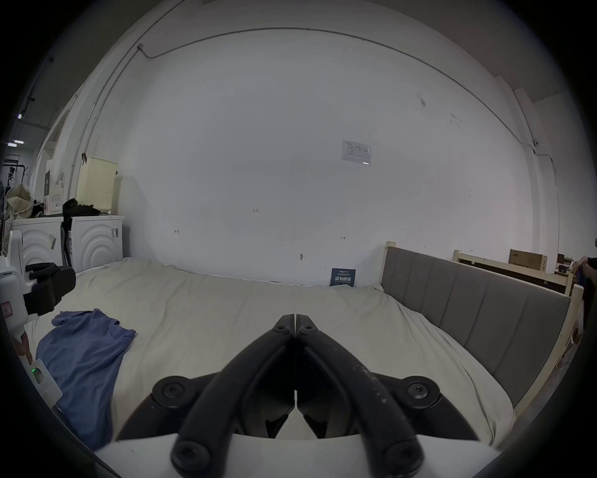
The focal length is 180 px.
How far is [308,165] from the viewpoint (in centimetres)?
116.0

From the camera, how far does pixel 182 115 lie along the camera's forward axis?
1084 mm

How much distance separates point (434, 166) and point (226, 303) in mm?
1840

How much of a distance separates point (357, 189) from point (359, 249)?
42.4 cm

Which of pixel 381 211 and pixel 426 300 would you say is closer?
pixel 426 300

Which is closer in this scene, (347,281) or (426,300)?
(426,300)

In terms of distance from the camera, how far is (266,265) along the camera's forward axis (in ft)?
3.951

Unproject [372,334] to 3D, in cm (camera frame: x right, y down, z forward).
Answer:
(27.3, 35.1, 56.0)

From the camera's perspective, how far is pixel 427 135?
1.148 meters

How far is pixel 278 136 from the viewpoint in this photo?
1.135 meters

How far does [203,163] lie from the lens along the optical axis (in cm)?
113.7

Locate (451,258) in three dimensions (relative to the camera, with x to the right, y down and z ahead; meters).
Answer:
(1.422, 0.180, 1.234)

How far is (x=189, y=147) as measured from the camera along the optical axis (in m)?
1.119

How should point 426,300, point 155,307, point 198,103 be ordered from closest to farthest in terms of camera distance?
point 155,307 → point 426,300 → point 198,103

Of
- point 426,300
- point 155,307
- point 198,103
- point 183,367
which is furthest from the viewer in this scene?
point 198,103

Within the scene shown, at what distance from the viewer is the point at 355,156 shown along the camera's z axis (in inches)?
45.69

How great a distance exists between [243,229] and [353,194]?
80.6 cm

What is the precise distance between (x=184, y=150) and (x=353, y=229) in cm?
146.6

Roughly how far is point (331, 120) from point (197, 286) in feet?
4.722

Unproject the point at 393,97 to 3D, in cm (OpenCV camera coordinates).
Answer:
(86.8, -130.1, 111.5)

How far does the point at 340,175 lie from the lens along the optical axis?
1.171 m

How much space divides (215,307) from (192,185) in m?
0.965

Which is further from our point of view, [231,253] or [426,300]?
[231,253]
